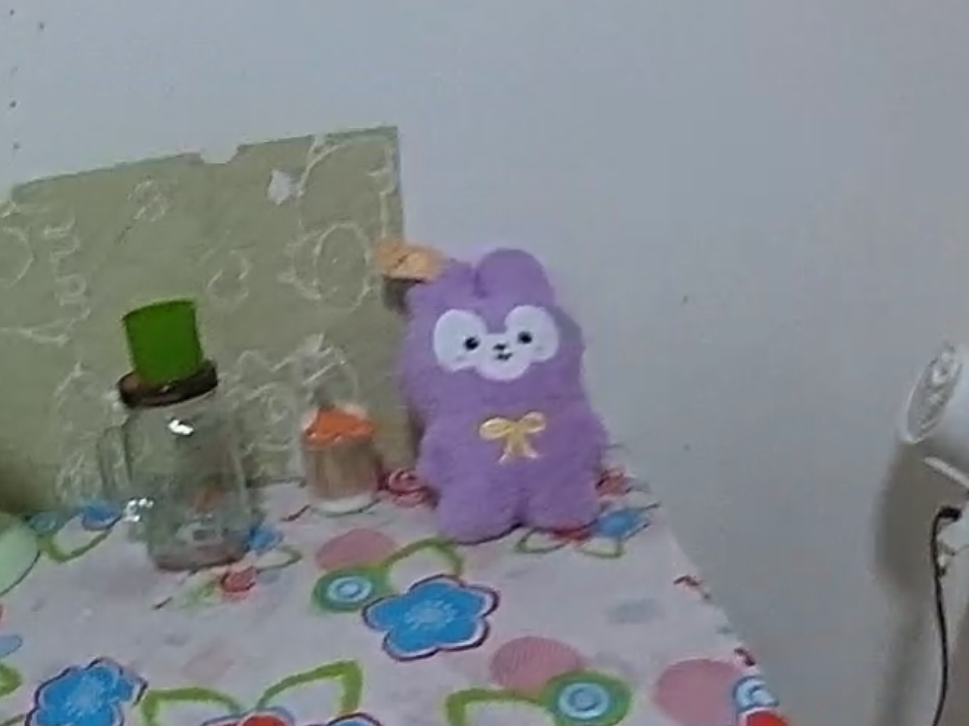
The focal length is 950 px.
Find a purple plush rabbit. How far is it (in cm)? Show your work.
Location: (489, 366)
Edge pixels: (416, 413), (580, 381)
Apparent span = √((580 − 416)² + (413 − 381)²) = 167 px
Real span ≈ 12.3 cm
Depth = focal length × real span / apparent span = 950 × 12.3 / 167 = 70.0 cm
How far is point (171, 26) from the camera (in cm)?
66.3
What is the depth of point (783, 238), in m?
0.74
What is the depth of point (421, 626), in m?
0.59
